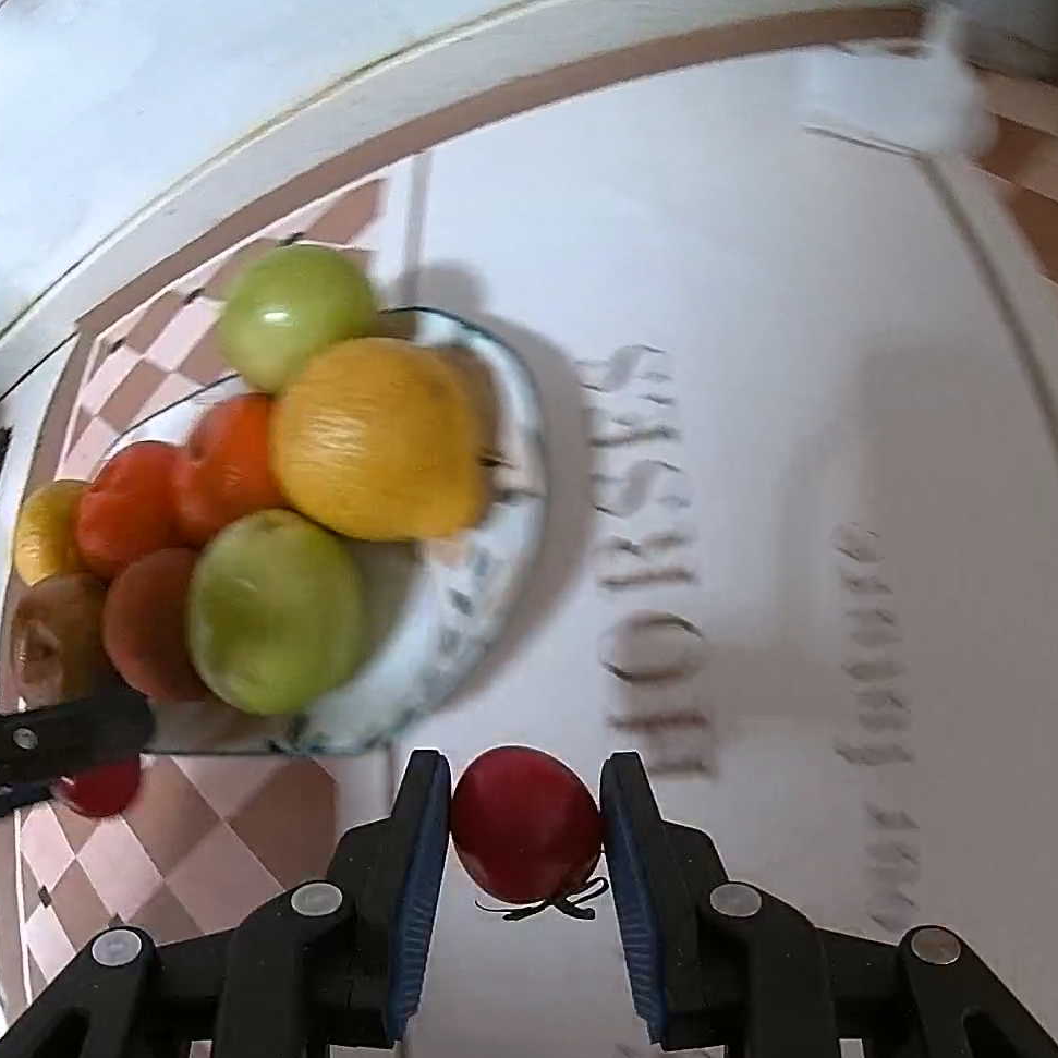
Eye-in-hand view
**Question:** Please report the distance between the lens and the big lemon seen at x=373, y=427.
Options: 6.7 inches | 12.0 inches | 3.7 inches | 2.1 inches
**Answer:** 6.7 inches

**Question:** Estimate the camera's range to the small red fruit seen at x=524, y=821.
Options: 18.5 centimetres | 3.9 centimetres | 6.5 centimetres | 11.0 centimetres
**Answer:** 11.0 centimetres

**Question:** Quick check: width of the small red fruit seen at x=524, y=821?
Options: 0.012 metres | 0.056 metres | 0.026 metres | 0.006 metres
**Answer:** 0.026 metres

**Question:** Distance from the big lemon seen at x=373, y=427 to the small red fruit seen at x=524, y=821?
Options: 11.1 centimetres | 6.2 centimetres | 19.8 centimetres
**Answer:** 11.1 centimetres

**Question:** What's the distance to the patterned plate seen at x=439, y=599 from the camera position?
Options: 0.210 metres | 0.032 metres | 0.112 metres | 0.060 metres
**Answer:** 0.210 metres

